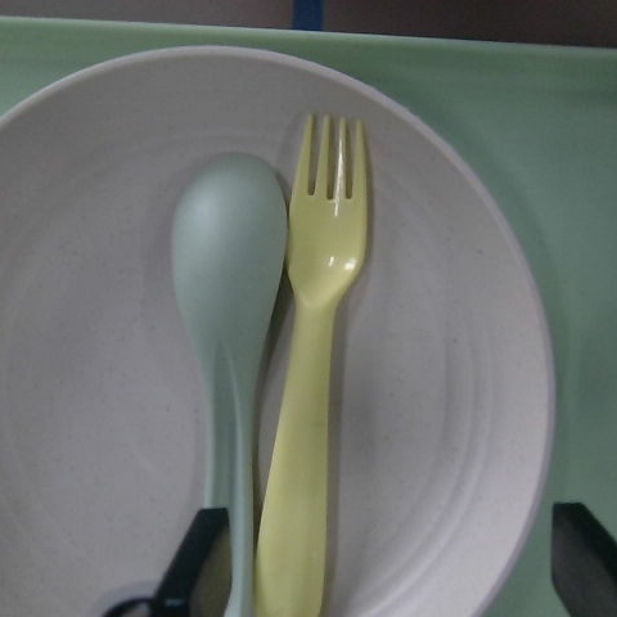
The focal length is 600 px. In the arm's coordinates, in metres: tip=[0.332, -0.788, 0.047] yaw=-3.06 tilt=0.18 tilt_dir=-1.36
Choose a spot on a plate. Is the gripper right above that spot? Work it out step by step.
Plate: pixel (67, 424)
Where the gripper would land: (383, 490)
Offset right in the image ≈ -0.106 m
Offset up in the image ≈ 0.024 m
Image right, in the arm's axes = (cos(yaw), sin(yaw)) = (cos(-3.06), sin(-3.06)) = (-0.997, -0.082)
Image up, in the arm's axes = (-sin(yaw), cos(yaw)) = (0.082, -0.997)
Move = offset right × image right + offset up × image up = -0.106 × (-0.997, -0.082) + 0.024 × (0.082, -0.997) = (0.108, -0.015) m
New position = tip + move = (0.332, -0.788) + (0.108, -0.015) = (0.440, -0.803) m
Distance to move = √(0.108² + (-0.015)²) = 0.109 m
Lined up (within 0.02 m)? 0.109 ≥ 0.02, so no
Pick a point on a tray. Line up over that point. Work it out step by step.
Tray: pixel (613, 154)
Where the gripper would land: (383, 490)
Offset right in the image ≈ 0.080 m
Offset up in the image ≈ 0.112 m
Image right, in the arm's axes = (cos(yaw), sin(yaw)) = (cos(-3.06), sin(-3.06)) = (-0.997, -0.082)
Image up, in the arm's axes = (-sin(yaw), cos(yaw)) = (0.082, -0.997)
Move = offset right × image right + offset up × image up = 0.080 × (-0.997, -0.082) + 0.112 × (0.082, -0.997) = (-0.071, -0.118) m
New position = tip + move = (0.332, -0.788) + (-0.071, -0.118) = (0.261, -0.906) m
Distance to move = √((-0.071)² + (-0.118)²) = 0.138 m
Lined up before the move (within 0.02 m)? 0.138 ≥ 0.02, so no
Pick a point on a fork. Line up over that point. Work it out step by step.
Fork: pixel (328, 215)
Where the gripper would land: (383, 490)
Offset right in the image ≈ -0.016 m
Offset up in the image ≈ 0.092 m
Image right, in the arm's axes = (cos(yaw), sin(yaw)) = (cos(-3.06), sin(-3.06)) = (-0.997, -0.082)
Image up, in the arm's axes = (-sin(yaw), cos(yaw)) = (0.082, -0.997)
Move = offset right × image right + offset up × image up = -0.016 × (-0.997, -0.082) + 0.092 × (0.082, -0.997) = (0.023, -0.090) m
New position = tip + move = (0.332, -0.788) + (0.023, -0.090) = (0.355, -0.878) m
Distance to move = √(0.023² + (-0.090)²) = 0.093 m
Lined up before the move (within 0.02 m)? 0.093 ≥ 0.02, so no
